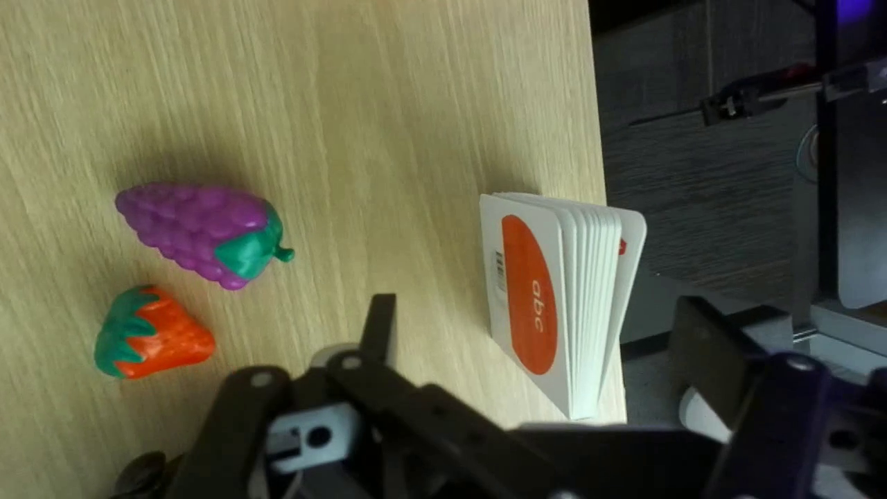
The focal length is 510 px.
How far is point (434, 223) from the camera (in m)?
0.290
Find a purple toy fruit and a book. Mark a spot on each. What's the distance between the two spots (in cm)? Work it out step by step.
Purple toy fruit: at (211, 226), depth: about 22.2 cm
Book: at (562, 244), depth: about 20.6 cm
Gap across the image: about 15.0 cm
Depth gap = 22.2 - 20.6 = 1.6 cm
Total distance = sqrt(gap across the image^2 + depth gap^2) = sqrt(15.0^2 + 1.6^2) = 15.1 cm
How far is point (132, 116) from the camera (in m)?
0.244
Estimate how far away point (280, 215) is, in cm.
26.9
